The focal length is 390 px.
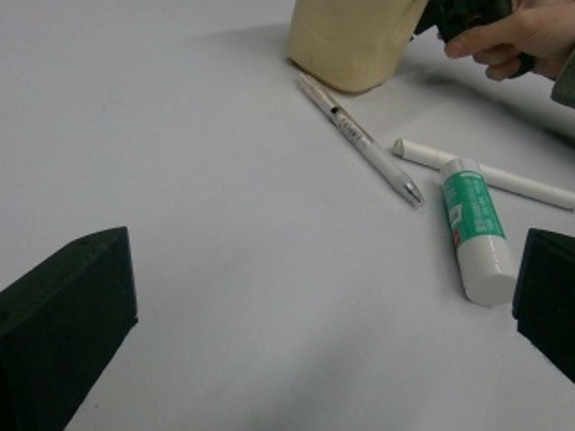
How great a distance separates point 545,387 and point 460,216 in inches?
3.52

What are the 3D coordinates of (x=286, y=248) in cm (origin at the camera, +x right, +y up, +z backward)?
(0.0, -1.6, -19.1)

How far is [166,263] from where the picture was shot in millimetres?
169

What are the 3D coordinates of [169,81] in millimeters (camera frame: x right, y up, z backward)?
(-81, 93, -269)

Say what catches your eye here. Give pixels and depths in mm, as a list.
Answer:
- pen [362,139]: 262 mm
- glue stick [475,230]: 202 mm

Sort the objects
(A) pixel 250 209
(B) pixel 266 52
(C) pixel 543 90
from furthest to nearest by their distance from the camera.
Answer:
(C) pixel 543 90, (B) pixel 266 52, (A) pixel 250 209

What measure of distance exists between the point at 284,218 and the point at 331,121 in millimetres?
112

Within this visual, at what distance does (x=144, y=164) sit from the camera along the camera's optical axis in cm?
20.7

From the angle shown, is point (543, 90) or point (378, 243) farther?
point (543, 90)

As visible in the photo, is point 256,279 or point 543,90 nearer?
point 256,279

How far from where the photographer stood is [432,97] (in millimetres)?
363

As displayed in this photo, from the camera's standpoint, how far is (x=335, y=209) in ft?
0.724

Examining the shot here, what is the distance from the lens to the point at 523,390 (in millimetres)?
170

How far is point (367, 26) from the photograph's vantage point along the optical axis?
27.8 centimetres

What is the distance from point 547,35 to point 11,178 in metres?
0.390

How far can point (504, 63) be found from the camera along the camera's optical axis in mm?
355

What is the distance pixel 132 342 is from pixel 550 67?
1.301ft

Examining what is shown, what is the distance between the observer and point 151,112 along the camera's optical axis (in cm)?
24.1
